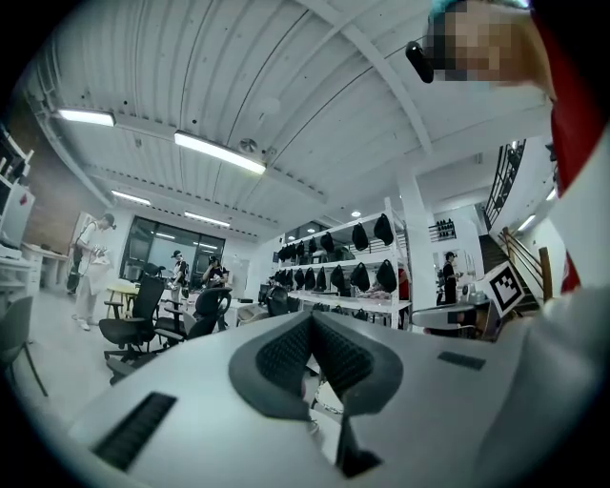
For this image, determine the depth of the spot at (310, 260). (Unit: feet) Answer in a sentence.
Answer: The spot at (310, 260) is at a depth of 7.2 ft.
Which one is deeper in the image, the spot at (299, 271) or the spot at (376, 304)? Answer in a sentence.
Answer: Between the spot at (376, 304) and the spot at (299, 271), the greater distance from the camera belongs to the spot at (299, 271).
Between the spot at (345, 179) and the spot at (430, 315), what's closest to the camera? Answer in a sentence.
Answer: Between the spot at (345, 179) and the spot at (430, 315), the one that comes first in depth is the spot at (430, 315).
The spot at (410, 262) or the spot at (193, 172), farther from camera? Answer in a sentence.
Answer: Seen from the camera, of the spot at (410, 262) and the spot at (193, 172) the further one is the spot at (193, 172).
